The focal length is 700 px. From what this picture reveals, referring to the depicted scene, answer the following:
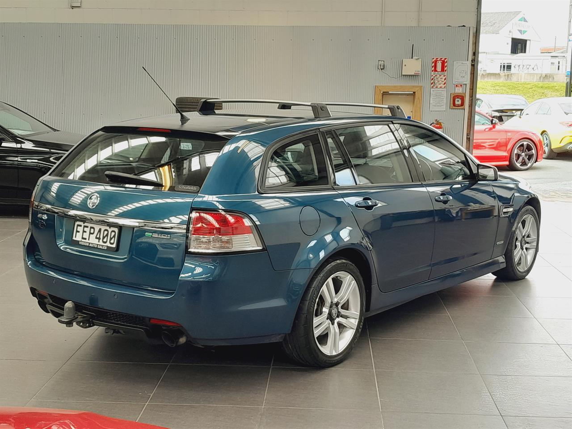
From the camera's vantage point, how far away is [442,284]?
4.80 metres

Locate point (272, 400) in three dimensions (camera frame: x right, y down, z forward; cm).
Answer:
(-7, 94, 354)

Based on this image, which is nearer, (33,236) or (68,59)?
(33,236)

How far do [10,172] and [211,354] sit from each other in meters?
5.37

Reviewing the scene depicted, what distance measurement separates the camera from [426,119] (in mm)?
10227

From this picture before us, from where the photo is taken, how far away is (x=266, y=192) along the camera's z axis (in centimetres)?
356

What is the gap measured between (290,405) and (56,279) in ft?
4.54

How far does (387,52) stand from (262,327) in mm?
7425

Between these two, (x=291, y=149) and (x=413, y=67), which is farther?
(x=413, y=67)

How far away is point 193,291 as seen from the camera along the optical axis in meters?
3.31

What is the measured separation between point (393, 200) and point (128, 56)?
720 centimetres

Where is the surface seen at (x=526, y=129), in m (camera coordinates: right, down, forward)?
(5.08, -1.79, 14.75)

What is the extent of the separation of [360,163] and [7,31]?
26.5 feet

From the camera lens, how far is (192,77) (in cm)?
1041

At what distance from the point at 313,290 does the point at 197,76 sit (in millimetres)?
7277

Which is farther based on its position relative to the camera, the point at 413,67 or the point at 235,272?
the point at 413,67

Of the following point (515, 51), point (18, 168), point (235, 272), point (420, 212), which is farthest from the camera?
point (515, 51)

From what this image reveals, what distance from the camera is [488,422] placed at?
10.9 feet

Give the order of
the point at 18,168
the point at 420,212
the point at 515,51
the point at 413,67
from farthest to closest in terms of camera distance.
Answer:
the point at 515,51, the point at 413,67, the point at 18,168, the point at 420,212

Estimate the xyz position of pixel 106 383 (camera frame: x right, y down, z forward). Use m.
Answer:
(-0.95, 0.90, 3.71)

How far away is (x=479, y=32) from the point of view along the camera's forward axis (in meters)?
10.3

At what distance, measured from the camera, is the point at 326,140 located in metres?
4.05

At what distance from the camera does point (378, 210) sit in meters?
4.12
